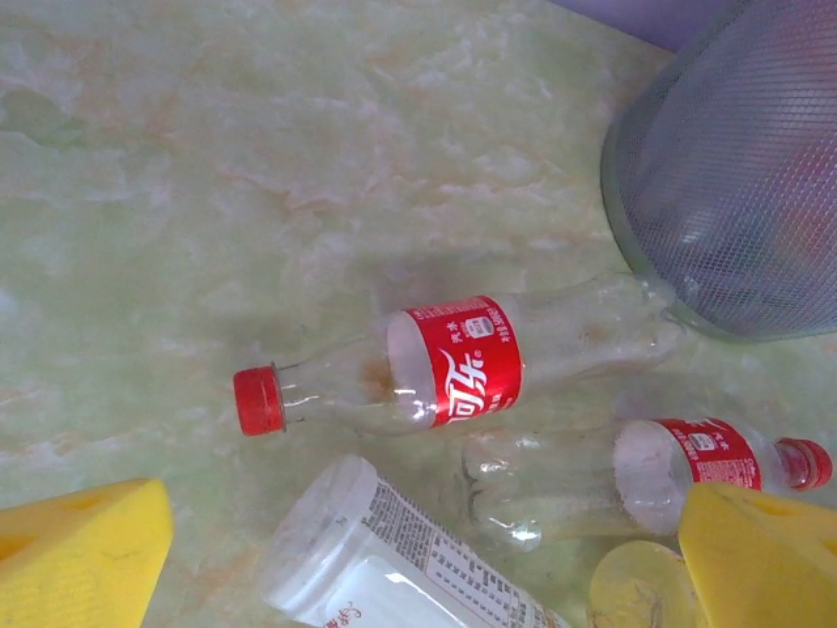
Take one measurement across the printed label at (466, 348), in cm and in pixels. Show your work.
True size ≈ 5.4 cm
Opposite edges: (455, 303), (483, 412)
Apparent size = √((483 - 455)² + (412 - 303)²) = 113 px
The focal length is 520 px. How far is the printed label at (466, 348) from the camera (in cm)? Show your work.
Depth = focal length · true size / apparent size = 520 · 5.4 / 113 = 24.8 cm
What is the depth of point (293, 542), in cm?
20.1
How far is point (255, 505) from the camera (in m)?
0.250
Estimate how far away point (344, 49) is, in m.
0.328
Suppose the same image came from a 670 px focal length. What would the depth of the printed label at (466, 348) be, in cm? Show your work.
Depth = focal length · true size / apparent size = 670 · 5.4 / 113 = 32.0 cm
